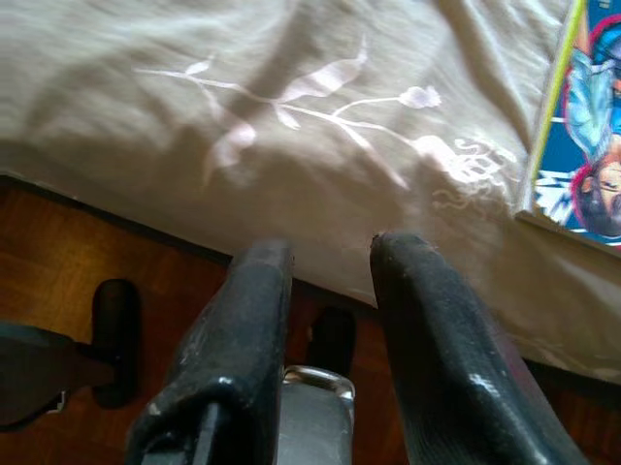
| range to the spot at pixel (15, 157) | 0.284 m |
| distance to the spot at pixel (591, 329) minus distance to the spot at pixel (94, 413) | -0.389 m |
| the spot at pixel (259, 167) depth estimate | 0.256 m |
